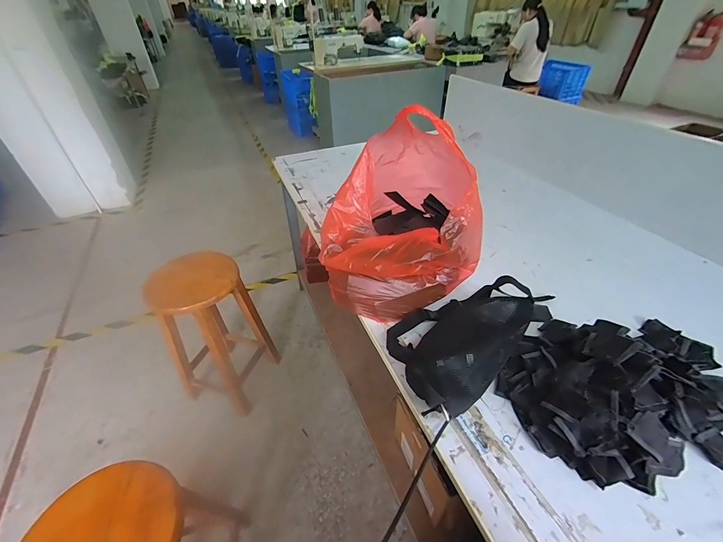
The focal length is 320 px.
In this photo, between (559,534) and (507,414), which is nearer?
(559,534)

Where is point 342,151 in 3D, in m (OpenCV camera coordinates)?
(-0.087, -0.545, 1.473)

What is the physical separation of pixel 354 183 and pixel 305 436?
101.8 cm

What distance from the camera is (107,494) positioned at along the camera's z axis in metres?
0.62

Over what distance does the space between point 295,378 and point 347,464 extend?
45.1 centimetres

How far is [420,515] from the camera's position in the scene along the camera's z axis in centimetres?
90.9

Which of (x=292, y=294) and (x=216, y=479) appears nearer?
(x=216, y=479)

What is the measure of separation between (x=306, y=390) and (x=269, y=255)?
106.7 cm

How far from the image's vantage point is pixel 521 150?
4.536 feet

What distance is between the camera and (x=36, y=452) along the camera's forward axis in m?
1.27

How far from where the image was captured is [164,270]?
113.5 centimetres

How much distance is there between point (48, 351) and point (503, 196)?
246.4 cm

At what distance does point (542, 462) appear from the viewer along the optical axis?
0.47 m

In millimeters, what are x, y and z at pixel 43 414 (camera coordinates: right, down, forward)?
(-1360, 613, 1383)

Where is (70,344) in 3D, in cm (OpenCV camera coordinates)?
(-151.5, 38.1, 168.3)

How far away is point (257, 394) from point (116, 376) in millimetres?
654

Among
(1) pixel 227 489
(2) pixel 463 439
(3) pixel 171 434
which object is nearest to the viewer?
(2) pixel 463 439

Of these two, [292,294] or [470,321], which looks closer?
[470,321]

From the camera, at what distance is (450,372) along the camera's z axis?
0.51m

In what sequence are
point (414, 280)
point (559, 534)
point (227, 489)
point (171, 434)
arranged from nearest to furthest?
1. point (559, 534)
2. point (414, 280)
3. point (227, 489)
4. point (171, 434)

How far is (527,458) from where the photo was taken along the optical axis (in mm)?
475

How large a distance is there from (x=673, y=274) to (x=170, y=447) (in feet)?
5.96

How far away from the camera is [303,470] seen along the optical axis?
115.4 cm
